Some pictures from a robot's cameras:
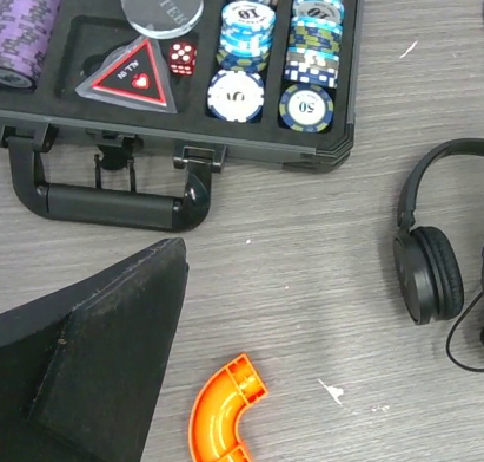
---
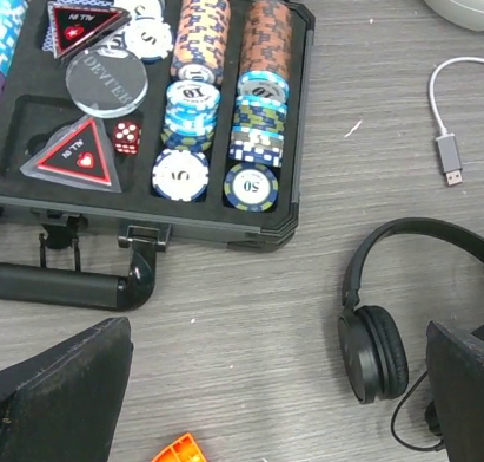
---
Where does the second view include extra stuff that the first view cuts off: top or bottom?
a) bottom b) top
b) top

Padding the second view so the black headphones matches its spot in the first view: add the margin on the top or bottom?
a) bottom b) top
a) bottom

